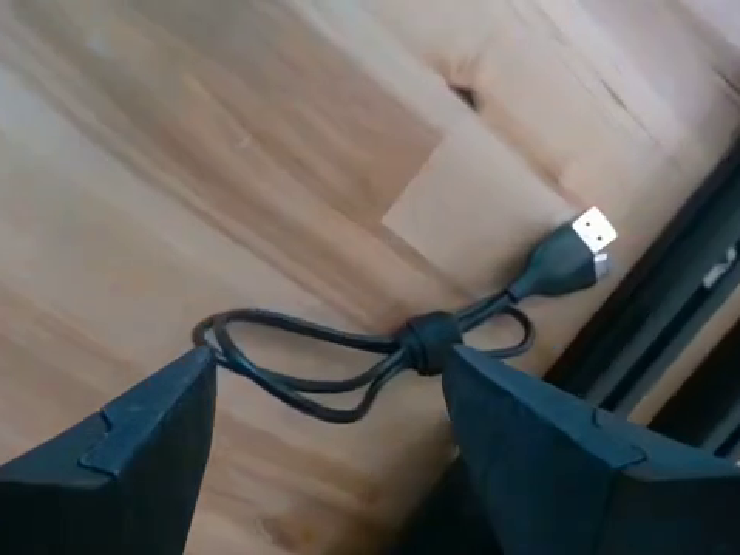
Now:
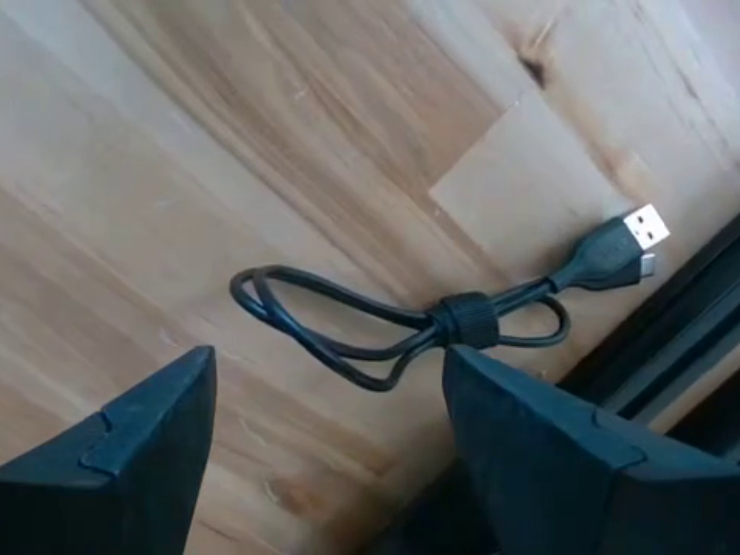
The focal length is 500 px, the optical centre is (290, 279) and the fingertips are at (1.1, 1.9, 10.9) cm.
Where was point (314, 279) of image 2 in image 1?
[277, 317]
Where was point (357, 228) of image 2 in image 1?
[315, 262]
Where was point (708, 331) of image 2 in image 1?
[666, 324]
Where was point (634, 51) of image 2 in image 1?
[559, 70]
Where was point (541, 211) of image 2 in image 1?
[492, 225]
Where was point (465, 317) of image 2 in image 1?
[431, 337]
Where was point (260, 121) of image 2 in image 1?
[209, 172]
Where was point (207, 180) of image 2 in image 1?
[165, 233]
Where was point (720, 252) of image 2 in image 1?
[668, 246]
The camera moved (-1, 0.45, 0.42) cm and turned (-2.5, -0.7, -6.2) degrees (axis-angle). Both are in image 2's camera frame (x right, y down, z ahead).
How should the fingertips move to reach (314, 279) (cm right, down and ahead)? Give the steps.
Match in image 1: (277, 317)
Lens distortion: small
Without the rotation = (277, 317) rotated by (2.5, 0.7, 6.2) degrees = (280, 294)
Shift in x = 280 - 314 = -34 px
Pixels from centre = 280 - 290 = -10 px
Depth = (focal length * move right - pixels from centre * move ahead) / shift = (500 * (-1) - (-10) * 0.42) / (-34) = (-500 - (-4.2)) / (-34) = -495.8 / (-34) = 14.6 cm
Right of the camera = (x - centre x) * depth / focal length = (314 - 290) * 14.6 / 500 = 0.7 cm
Down from the camera = (y - centre y) * depth / focal length = (279 - 279) * 14.6 / 500 = 0.0 cm
From the fingertips = (right, down, depth) - fingertips = (0.7, 0.0, 14.6) - (1.1, 1.9, 10.9) = (-0.4, -1.9, 3.7) cm
Between the fingers? no
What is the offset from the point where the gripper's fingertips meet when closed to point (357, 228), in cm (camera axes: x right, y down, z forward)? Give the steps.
Match in image 1: (315, 262)
Lens distortion: small
Without the rotation = (315, 262) rotated by (2.5, 0.7, 6.2) degrees = (324, 243)
Shift in x = 324 - 357 = -33 px
Pixels from centre = 324 - 290 = 34 px
Depth = (focal length * move right - pixels from centre * move ahead) / shift = (500 * (-1) - 34 * 0.42) / (-33) = (-500 - 14.28) / (-33) = -514.28 / (-33) = 15.6 cm
Right of the camera = (x - centre x) * depth / focal length = (357 - 290) * 15.6 / 500 = 2.1 cm
Down from the camera = (y - centre y) * depth / focal length = (228 - 279) * 15.6 / 500 = -1.6 cm
From the fingertips = (right, down, depth) - fingertips = (2.1, -1.6, 15.6) - (1.1, 1.9, 10.9) = (1.0, -3.5, 4.7) cm
Between the fingers? no
